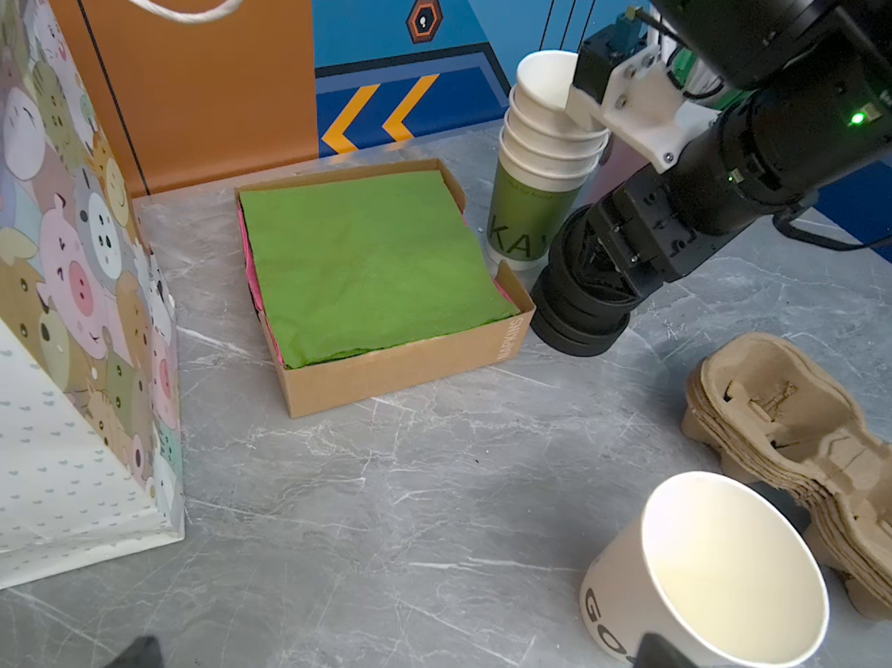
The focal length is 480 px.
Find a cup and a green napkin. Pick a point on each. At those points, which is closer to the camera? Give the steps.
Cup: pixel (705, 573), depth: about 29.0 cm
Green napkin: pixel (372, 277), depth: about 40.0 cm
Compare the depths: 29.0 < 40.0
Closer: cup
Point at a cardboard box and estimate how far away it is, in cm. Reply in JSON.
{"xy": [320, 387], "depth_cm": 35.4}
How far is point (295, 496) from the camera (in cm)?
34.3
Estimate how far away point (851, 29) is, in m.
0.19
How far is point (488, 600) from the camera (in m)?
0.32
